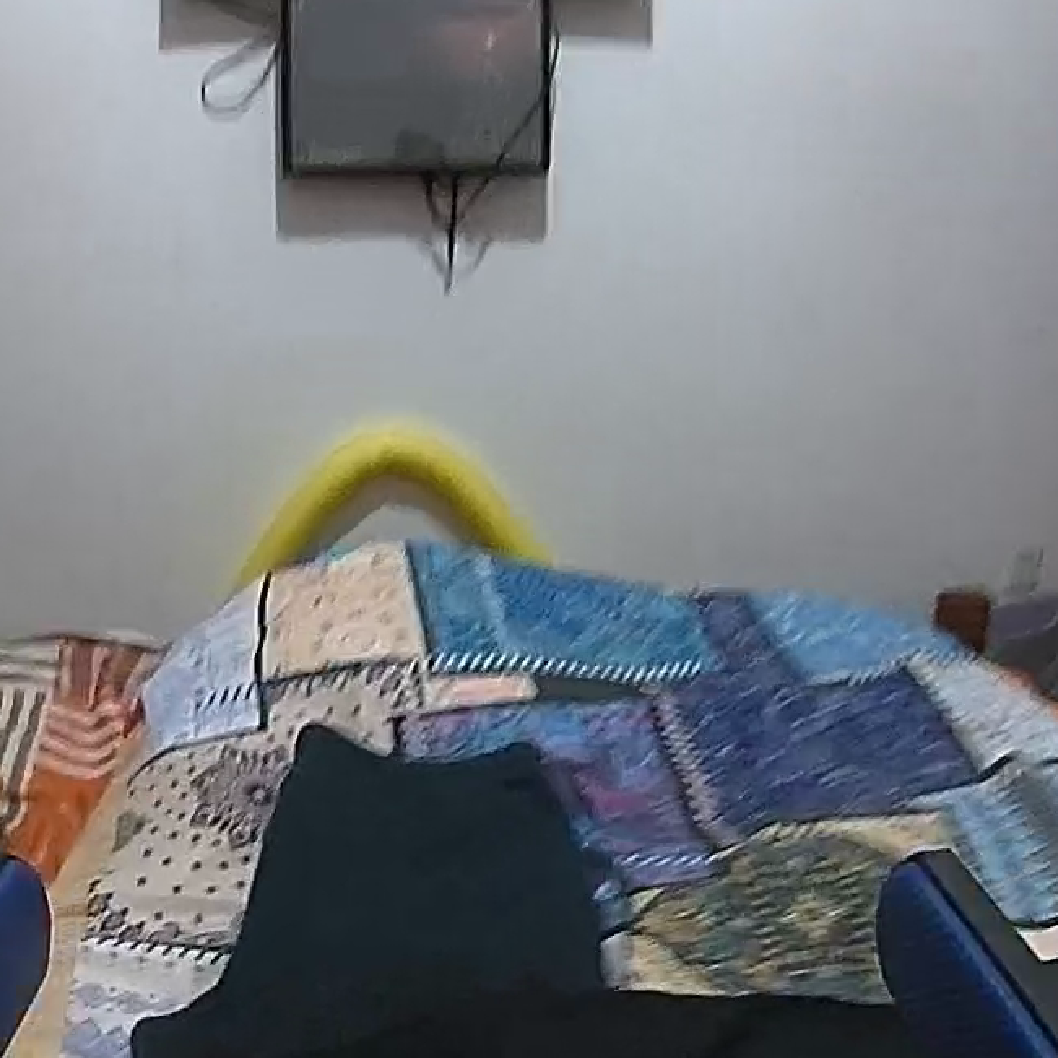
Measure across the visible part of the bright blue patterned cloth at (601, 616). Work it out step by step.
Physical span: about 24.7 cm
Opposite edges: (421, 607), (699, 622)
Span in pixels = sqrt((699 - 421)^2 + (622 - 607)^2) = 278 px
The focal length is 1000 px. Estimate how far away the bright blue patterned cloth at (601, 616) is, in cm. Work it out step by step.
Distance = focal length * physical span / span in pixels = 1000 * 24.7 / 278 = 88.8 cm
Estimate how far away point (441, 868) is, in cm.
59.7
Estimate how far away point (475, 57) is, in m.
1.31
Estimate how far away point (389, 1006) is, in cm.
48.7
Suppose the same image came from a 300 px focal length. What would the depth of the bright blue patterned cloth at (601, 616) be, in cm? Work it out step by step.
Distance = focal length * physical span / span in pixels = 300 * 24.7 / 278 = 26.7 cm
